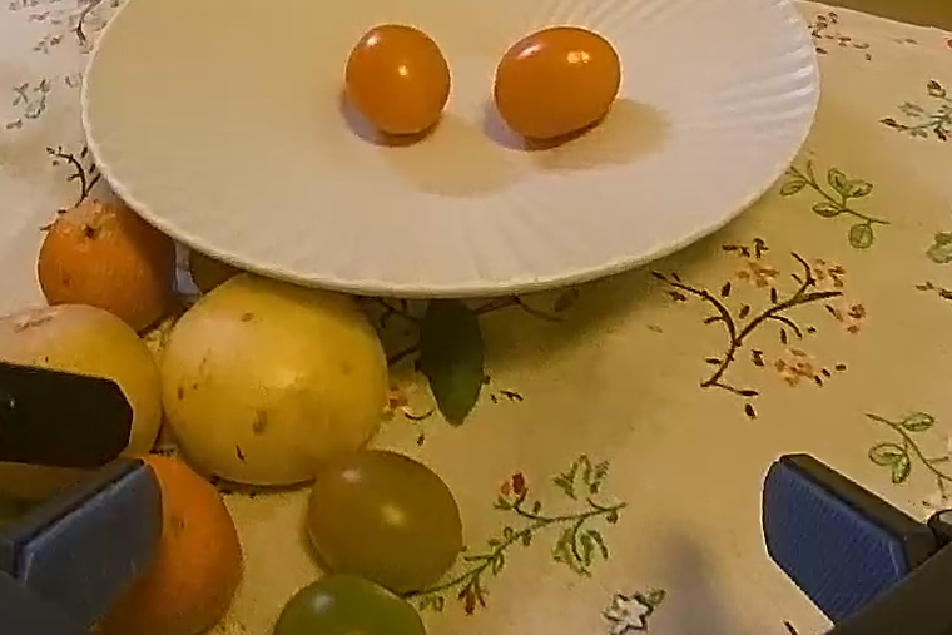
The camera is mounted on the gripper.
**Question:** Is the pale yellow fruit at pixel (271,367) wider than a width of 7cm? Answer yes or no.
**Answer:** No.

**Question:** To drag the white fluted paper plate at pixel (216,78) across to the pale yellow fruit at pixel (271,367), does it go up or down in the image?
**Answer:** Down.

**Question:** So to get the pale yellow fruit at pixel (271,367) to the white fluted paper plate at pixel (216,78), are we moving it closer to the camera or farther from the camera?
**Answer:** Farther.

